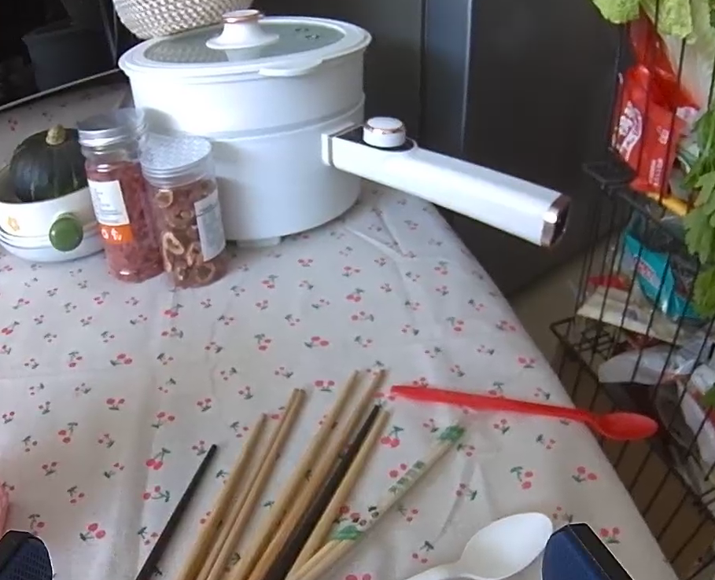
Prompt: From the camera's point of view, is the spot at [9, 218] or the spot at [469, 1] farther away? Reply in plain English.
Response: Looks like the spot at [469, 1].

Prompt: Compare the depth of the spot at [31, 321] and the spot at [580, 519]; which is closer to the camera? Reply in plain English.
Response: Should be the spot at [580, 519].

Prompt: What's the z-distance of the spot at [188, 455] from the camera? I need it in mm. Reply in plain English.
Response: 354 mm, roughly.

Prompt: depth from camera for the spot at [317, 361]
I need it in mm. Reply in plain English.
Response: I'd say 430 mm.

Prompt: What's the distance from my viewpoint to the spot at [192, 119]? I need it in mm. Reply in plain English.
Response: Around 465 mm.

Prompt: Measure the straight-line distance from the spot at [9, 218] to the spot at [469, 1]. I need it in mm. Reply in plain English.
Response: I'd say 547 mm.

